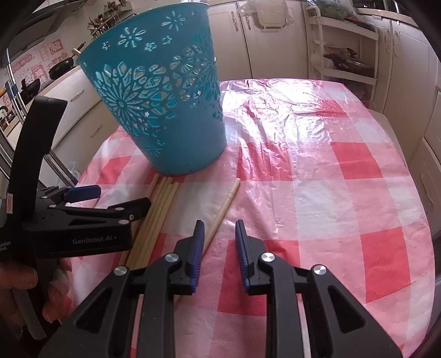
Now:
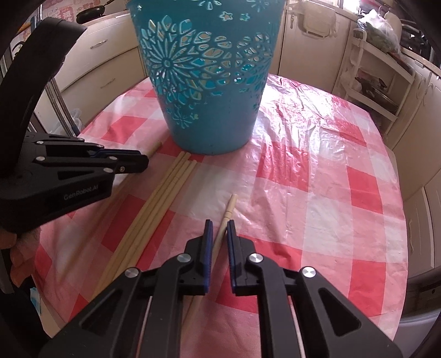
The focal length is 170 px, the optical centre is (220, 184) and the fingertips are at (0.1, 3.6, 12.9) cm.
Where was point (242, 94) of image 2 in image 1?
[195, 109]
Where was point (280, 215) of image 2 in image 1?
[267, 211]
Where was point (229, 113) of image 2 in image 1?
[191, 130]
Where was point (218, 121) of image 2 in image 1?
[183, 140]
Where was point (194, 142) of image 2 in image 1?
[172, 166]
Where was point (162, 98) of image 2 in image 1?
[131, 134]
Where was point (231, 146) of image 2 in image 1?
[208, 160]
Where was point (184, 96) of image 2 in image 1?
[146, 127]
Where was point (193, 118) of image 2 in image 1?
[161, 144]
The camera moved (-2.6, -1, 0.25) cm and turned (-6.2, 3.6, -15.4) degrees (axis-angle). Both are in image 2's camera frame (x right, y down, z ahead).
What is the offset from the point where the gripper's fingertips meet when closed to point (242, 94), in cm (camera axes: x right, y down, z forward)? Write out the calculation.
Match in image 1: (195, 109)
Lens distortion: significant, but it mostly cancels in the depth
With the camera's turn undone = (195, 109) rotated by (6.2, -3.6, 15.4) degrees = (207, 80)
Shift in x = 207 − 242 = -35 px
Pixels from centre = 207 − 220 = -13 px
Depth = (focal length × move right − pixels from centre × move ahead) / shift = (170 × (-2.6) − (-13) × 0.25) / (-35) = (-442 − (-3.25)) / (-35) = -438.75 / (-35) = 12.5 cm
Right of the camera ≈ 1.8 cm
Down from the camera ≈ -7.4 cm
Offset = (right, down, depth) − fingertips = (1.8, -7.4, 12.5) − (0.1, 3.6, 12.9) = (1.7, -11.0, -0.4) cm
Would the fingertips close on that exact spot? no
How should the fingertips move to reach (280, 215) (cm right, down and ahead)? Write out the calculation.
Match in image 1: (267, 211)
Lens distortion: too large to triangulate
Depth ≈ 13.4 cm
Right of the camera ≈ 5.1 cm
Down from the camera ≈ 2.6 cm
Offset = (right, down, depth) − fingertips = (5.1, 2.6, 13.4) − (0.1, 3.6, 12.9) = (5.0, -1.0, 0.5) cm
Would the fingertips close on that exact spot? maybe
